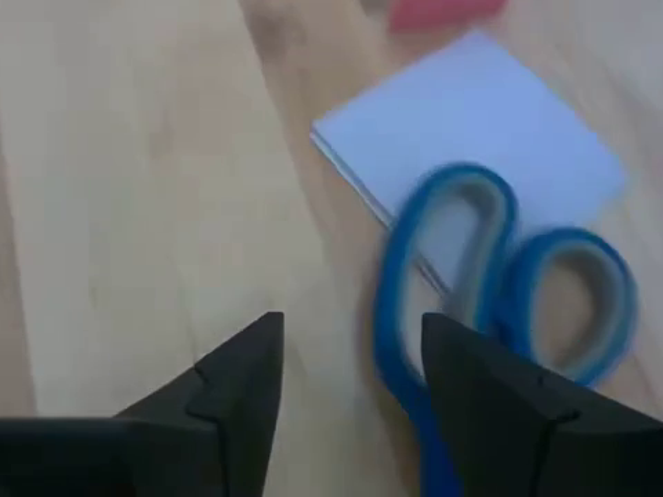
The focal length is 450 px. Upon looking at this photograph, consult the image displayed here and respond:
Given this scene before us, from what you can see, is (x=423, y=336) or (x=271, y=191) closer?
(x=423, y=336)

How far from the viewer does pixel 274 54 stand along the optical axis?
0.521ft

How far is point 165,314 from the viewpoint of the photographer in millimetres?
126

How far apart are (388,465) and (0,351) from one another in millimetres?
111

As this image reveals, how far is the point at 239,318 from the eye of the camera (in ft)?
0.420

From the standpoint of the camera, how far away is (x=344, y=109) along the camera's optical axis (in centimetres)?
15.2

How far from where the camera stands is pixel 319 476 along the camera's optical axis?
0.383 feet

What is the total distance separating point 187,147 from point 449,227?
87mm

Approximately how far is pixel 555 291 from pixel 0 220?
0.170 meters

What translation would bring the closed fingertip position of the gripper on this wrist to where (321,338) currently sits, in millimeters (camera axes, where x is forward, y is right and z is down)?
(19, -9, 7)

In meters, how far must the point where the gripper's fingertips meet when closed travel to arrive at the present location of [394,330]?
0.013

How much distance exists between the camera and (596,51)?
17.3 centimetres

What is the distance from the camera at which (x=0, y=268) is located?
0.125m

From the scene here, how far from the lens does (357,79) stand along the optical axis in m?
0.158

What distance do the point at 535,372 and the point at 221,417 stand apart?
0.051 m

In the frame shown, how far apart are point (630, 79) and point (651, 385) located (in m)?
0.110

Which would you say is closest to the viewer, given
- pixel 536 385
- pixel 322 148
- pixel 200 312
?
pixel 536 385

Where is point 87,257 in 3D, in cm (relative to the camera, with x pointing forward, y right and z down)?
(12.9, -7.2, 0.3)

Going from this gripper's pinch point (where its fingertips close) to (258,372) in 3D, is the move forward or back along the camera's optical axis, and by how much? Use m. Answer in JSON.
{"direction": "back", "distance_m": 0.033}

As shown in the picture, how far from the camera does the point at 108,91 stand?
148mm

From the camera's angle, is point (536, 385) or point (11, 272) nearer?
point (536, 385)

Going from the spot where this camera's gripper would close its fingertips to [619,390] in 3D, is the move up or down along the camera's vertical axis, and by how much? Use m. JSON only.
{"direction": "down", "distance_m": 0.022}

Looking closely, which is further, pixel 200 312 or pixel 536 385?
pixel 200 312

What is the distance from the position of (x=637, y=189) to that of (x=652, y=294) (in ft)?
0.119

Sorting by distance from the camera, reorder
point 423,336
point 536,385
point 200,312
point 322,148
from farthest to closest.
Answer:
point 322,148 → point 200,312 → point 423,336 → point 536,385

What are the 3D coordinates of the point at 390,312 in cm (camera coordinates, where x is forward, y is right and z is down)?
(11.8, 1.5, 1.7)

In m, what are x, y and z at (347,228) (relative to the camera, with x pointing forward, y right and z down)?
(0.140, 0.005, -0.006)
